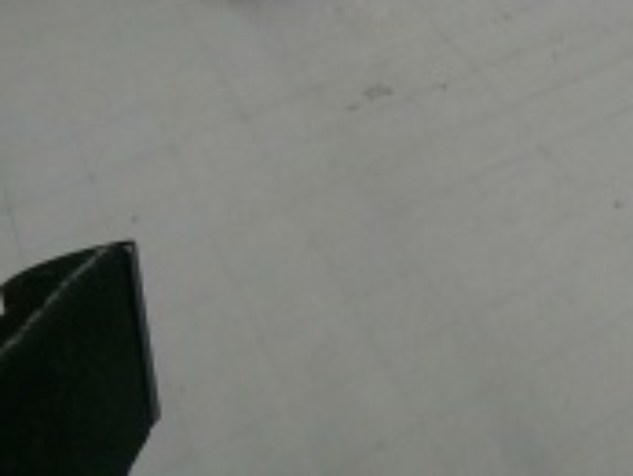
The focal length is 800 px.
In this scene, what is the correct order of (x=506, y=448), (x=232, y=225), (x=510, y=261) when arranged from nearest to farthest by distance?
(x=506, y=448), (x=510, y=261), (x=232, y=225)

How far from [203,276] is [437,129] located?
8.0cm

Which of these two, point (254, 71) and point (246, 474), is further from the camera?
point (254, 71)

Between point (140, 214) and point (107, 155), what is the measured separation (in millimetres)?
28

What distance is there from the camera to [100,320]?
0.090 meters

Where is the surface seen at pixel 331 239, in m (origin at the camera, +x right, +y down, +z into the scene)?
(0.005, 0.000, 0.215)

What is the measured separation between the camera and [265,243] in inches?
8.60

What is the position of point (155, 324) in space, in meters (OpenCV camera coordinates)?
(-0.039, 0.022, 0.208)

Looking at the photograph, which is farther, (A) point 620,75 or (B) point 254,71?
(B) point 254,71

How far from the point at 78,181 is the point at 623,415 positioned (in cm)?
16.6

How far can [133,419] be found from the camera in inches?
3.77

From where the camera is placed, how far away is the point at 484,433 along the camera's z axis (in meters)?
0.174

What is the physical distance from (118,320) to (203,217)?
0.445ft

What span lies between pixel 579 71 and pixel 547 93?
15 mm

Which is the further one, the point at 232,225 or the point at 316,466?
the point at 232,225

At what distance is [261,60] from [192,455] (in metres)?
0.136

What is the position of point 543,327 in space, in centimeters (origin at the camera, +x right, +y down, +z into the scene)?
(5.5, 2.2, 18.8)

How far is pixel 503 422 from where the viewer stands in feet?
0.575

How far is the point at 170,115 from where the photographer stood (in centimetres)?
25.7

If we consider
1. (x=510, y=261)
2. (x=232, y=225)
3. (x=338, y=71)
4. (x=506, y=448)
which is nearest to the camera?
(x=506, y=448)

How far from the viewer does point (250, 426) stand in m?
0.186

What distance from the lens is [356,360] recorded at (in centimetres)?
19.1

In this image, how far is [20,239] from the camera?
0.234m
